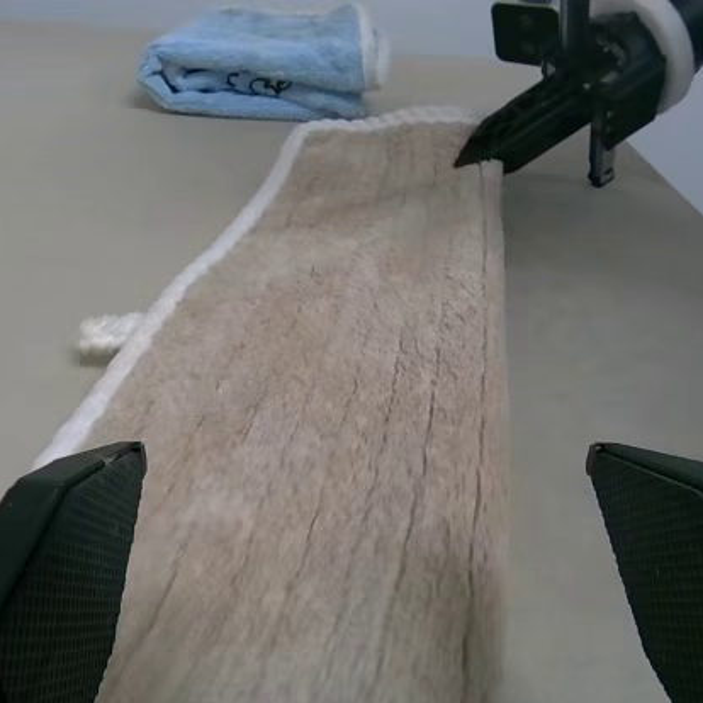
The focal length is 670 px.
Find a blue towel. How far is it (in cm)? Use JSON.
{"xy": [241, 63], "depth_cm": 43.0}
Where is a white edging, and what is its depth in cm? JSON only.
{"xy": [72, 433], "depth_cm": 17.3}
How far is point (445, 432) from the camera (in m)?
0.178
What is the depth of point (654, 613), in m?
0.084
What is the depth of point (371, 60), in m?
0.418
